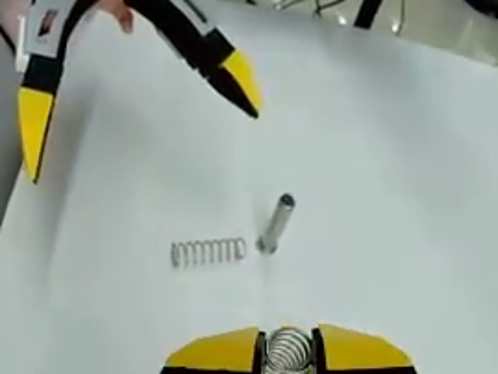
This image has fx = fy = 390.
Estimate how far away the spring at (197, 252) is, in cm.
28.8
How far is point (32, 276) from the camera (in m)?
0.22
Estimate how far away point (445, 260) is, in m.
0.33
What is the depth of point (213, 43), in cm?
26.0
